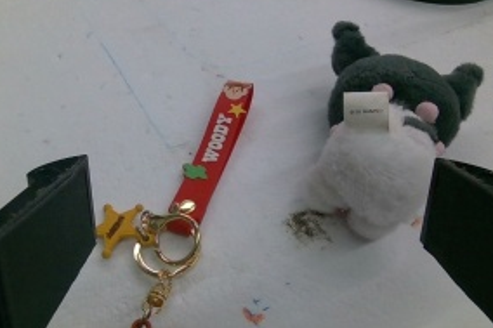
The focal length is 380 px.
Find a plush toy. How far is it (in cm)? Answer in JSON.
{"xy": [372, 169], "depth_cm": 15.2}
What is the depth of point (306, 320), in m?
0.156
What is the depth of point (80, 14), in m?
0.318
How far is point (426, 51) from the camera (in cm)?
29.7
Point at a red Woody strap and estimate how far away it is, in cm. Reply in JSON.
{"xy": [203, 170], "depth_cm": 19.8}
